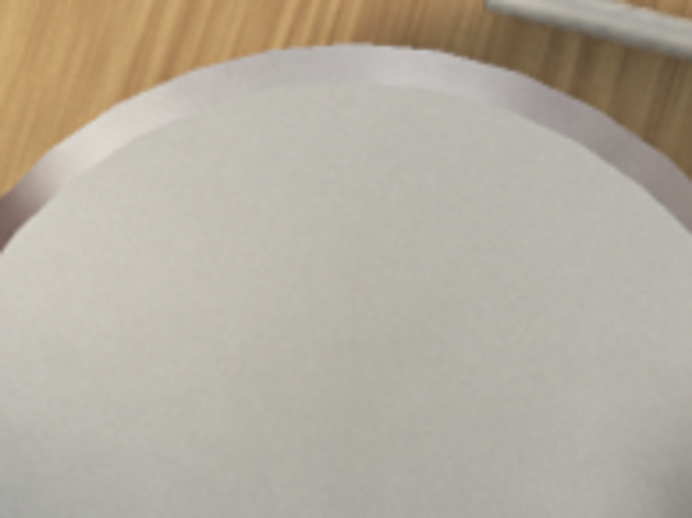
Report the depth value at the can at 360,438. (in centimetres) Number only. 16.5
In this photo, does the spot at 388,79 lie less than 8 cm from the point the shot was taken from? No
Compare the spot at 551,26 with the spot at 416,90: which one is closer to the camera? spot at 416,90
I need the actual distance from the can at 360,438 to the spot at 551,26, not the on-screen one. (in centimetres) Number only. 5.6
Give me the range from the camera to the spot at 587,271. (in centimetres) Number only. 16.5
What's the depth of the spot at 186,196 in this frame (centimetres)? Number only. 16.6
